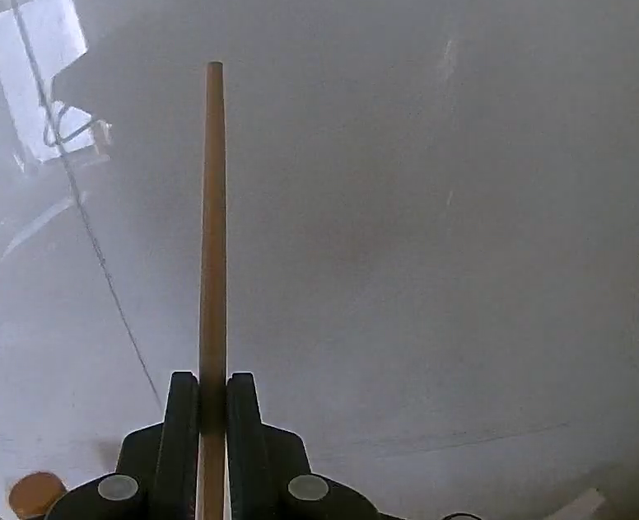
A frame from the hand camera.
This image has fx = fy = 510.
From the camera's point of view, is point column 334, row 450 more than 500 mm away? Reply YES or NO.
NO.

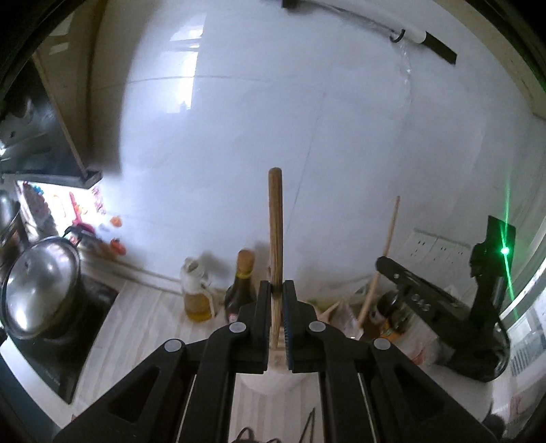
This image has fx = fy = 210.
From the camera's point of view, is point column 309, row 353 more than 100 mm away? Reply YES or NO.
NO.

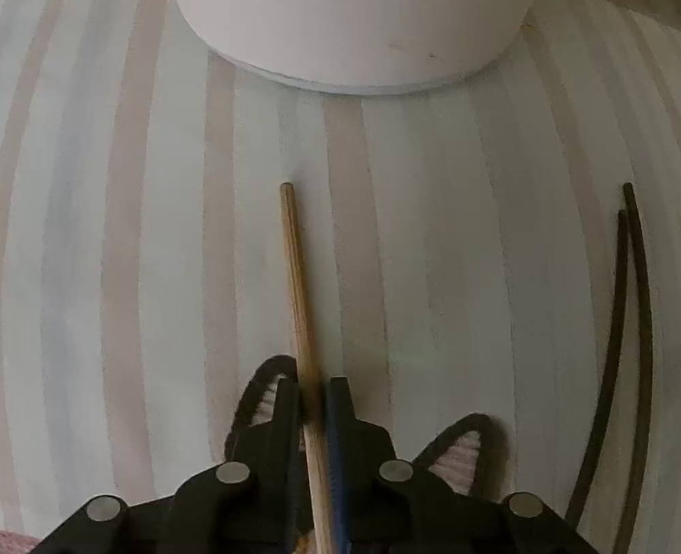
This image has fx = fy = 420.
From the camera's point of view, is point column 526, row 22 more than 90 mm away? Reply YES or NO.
YES.

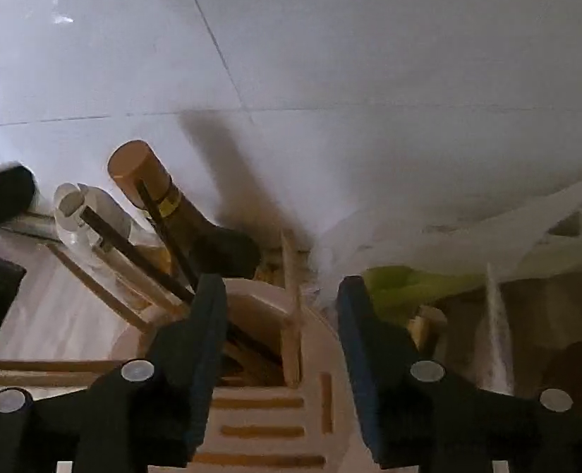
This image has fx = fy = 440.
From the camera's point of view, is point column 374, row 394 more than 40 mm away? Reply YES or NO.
YES.

